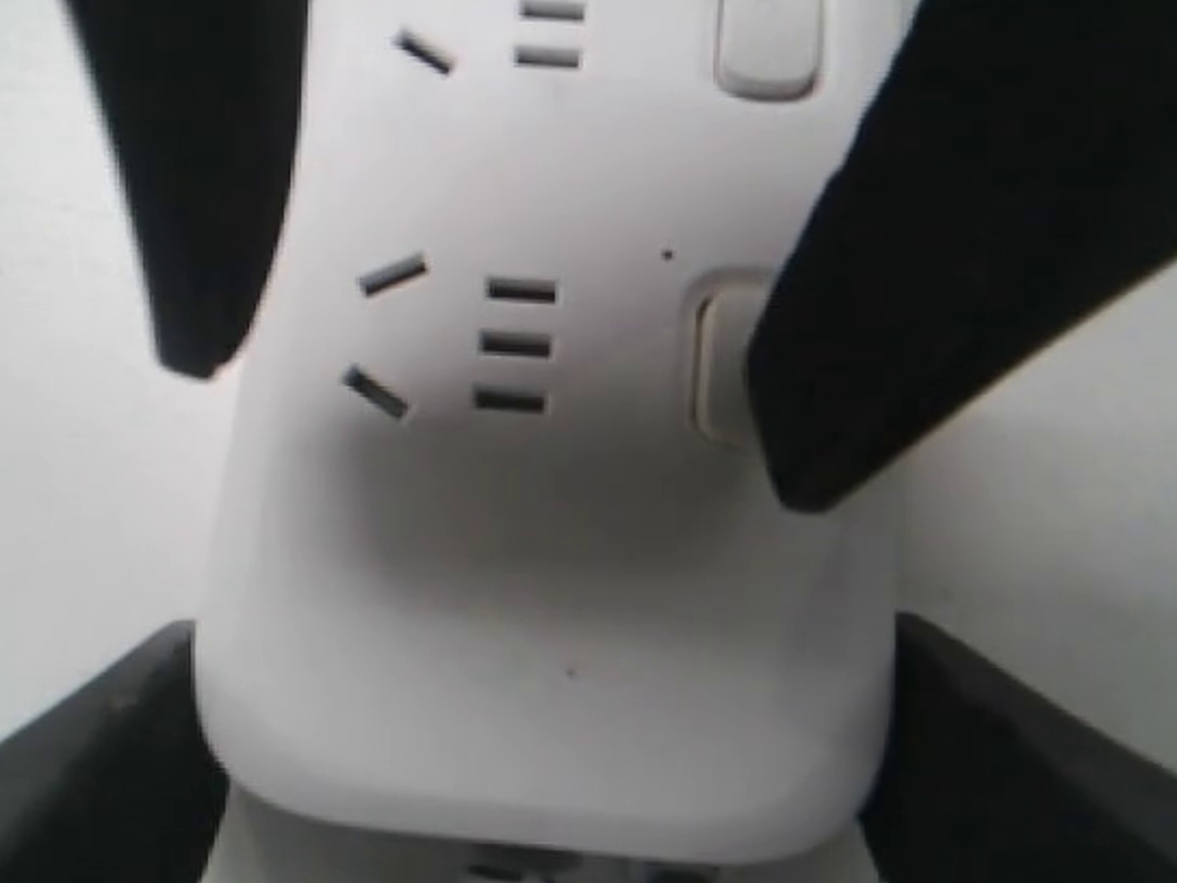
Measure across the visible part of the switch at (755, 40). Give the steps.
Physical span ~ 1.2 cm
Edge pixels: (720, 40), (820, 40)
Apparent span = 820 - 720 = 100 px
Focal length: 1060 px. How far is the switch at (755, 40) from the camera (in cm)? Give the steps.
Distance = focal length * physical span / apparent span = 1060 * 1.2 / 100 = 12.7 cm
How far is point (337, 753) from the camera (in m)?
0.104
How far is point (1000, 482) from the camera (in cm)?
14.1
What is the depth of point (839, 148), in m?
0.122
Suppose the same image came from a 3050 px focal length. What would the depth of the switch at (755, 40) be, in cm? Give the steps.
Distance = focal length * physical span / apparent span = 3050 * 1.2 / 100 = 36.6 cm
